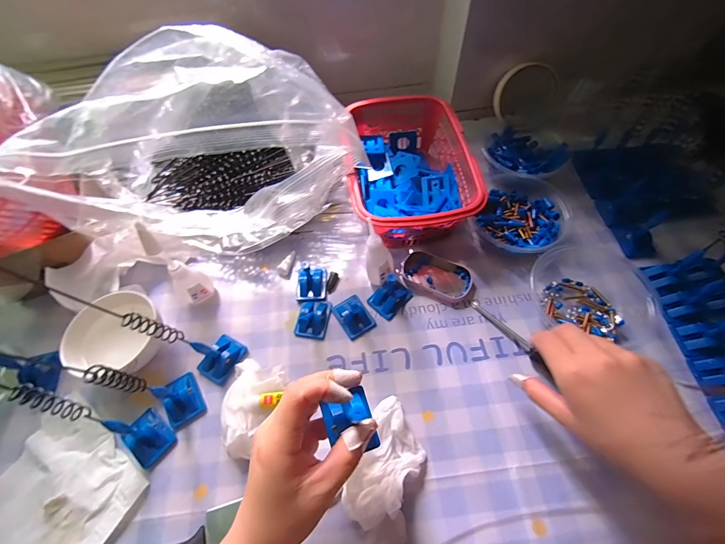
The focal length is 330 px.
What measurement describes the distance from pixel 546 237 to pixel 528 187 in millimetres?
78

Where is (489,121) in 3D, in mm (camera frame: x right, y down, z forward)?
(204, -242, 539)

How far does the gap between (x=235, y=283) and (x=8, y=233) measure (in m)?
0.227

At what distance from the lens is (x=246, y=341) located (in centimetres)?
36.6

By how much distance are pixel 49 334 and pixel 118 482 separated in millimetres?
212

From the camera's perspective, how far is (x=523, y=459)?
0.982 feet

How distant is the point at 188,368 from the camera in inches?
13.93

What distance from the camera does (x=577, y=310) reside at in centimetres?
35.9

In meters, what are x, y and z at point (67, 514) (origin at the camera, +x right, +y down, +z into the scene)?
(-0.253, 0.208, 0.287)

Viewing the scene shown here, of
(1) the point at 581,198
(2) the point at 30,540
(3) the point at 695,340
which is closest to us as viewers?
(2) the point at 30,540

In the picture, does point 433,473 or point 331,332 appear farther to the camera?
point 331,332

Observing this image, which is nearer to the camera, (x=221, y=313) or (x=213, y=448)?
(x=213, y=448)

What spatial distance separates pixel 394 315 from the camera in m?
0.376

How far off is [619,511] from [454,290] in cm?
23.4

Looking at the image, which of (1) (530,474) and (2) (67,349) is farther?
(2) (67,349)

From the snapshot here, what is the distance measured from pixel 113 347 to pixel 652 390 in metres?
0.477

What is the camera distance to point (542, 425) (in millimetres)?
311

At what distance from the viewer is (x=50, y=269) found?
0.365 m

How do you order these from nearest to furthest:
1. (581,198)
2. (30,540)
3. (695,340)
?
(30,540), (695,340), (581,198)

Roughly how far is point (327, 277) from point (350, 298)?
3.9 cm

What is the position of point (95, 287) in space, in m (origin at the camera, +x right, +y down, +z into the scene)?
(-0.308, 0.017, 0.386)

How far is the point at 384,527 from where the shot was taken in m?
0.275

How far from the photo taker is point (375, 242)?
0.351 m
